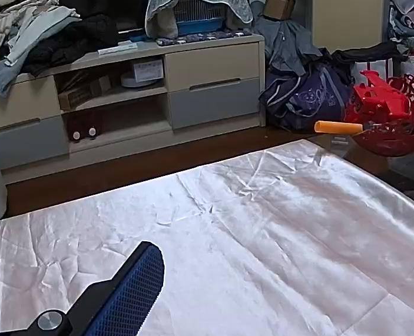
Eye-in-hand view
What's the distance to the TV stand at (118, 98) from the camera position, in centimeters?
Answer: 162.3 cm
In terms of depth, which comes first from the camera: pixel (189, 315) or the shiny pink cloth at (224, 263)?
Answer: Pixel (189, 315)
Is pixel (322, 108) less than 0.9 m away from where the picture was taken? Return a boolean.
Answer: False
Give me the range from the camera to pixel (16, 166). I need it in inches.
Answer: 59.3 in
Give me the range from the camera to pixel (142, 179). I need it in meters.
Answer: 1.512 m
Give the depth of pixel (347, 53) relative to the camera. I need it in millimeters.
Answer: 1736 mm
